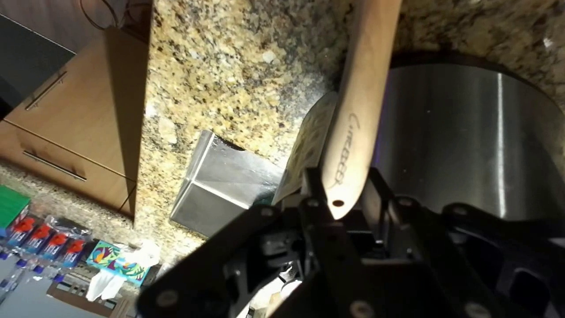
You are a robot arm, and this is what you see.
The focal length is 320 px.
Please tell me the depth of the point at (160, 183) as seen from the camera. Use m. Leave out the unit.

0.696

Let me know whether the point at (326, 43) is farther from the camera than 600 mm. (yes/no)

no

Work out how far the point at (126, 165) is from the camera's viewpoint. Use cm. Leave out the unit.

115.5

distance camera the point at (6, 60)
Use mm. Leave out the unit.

2002

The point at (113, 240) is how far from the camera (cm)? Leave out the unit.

124.7

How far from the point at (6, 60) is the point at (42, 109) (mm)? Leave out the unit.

1309

